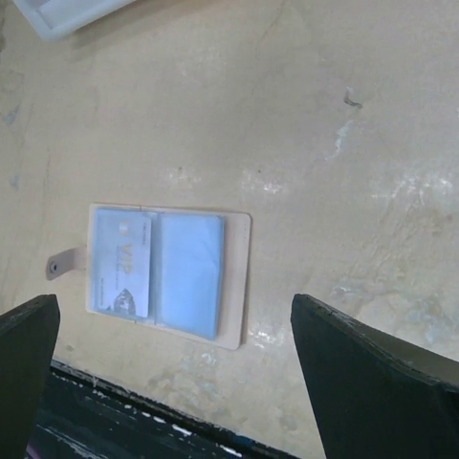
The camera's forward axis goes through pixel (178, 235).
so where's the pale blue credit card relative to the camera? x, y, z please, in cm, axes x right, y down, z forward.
(-5.1, 0.8, 37.3)
